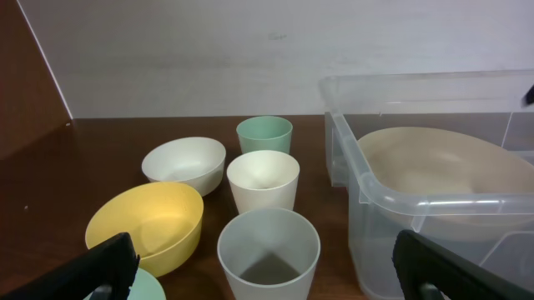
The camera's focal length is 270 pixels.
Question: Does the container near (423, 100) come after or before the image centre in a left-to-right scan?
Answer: after

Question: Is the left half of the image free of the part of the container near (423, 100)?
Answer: yes

